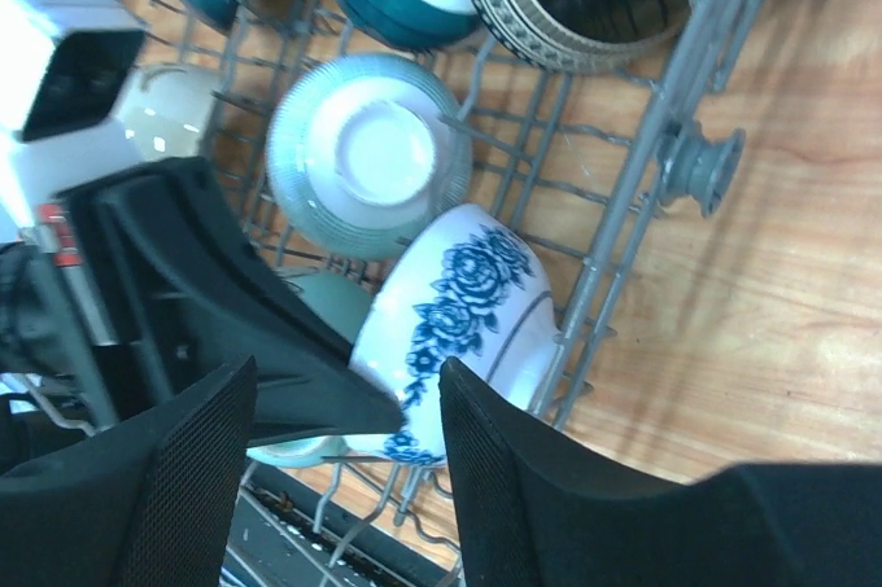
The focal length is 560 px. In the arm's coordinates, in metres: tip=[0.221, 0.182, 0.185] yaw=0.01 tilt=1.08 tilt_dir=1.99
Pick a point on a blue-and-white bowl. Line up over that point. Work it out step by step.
Blue-and-white bowl: pixel (463, 303)
Going straight down, the gripper lands at: (556, 354)
Gap right in the image ≈ 0.005 m (measured in the arm's xy plane; from this camera angle, the point appears left of the landing spot)
Gap up in the image ≈ 0.020 m
Image right, in the arm's axes = (cos(yaw), sin(yaw)) = (cos(0.01), sin(0.01)) = (1.000, 0.010)
Image up, in the arm's axes = (-sin(yaw), cos(yaw)) = (-0.010, 1.000)
Move = gap right × image right + gap up × image up = 0.005 × (1.000, 0.010) + 0.020 × (-0.010, 1.000) = (0.005, 0.020) m
Target = tip + move = (0.221, 0.182) + (0.005, 0.020) = (0.226, 0.202) m
Distance to move = √(0.005² + 0.020²) = 0.021 m
Lined up to begin with (within 0.02 m)? 0.021 ≥ 0.02, so no
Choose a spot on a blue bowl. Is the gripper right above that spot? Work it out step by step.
Blue bowl: pixel (402, 21)
Going straight down, the gripper lands at: (556, 354)
Gap right in the image ≈ -0.042 m
Gap up in the image ≈ 0.156 m
Image right, in the arm's axes = (cos(yaw), sin(yaw)) = (cos(0.01), sin(0.01)) = (1.000, 0.010)
Image up, in the arm's axes = (-sin(yaw), cos(yaw)) = (-0.010, 1.000)
Move = gap right × image right + gap up × image up = -0.042 × (1.000, 0.010) + 0.156 × (-0.010, 1.000) = (-0.044, 0.156) m
Target = tip + move = (0.221, 0.182) + (-0.044, 0.156) = (0.177, 0.338) m
Distance to move = √((-0.044)² + 0.156²) = 0.162 m
Lined up (within 0.02 m)? 0.162 ≥ 0.02, so no
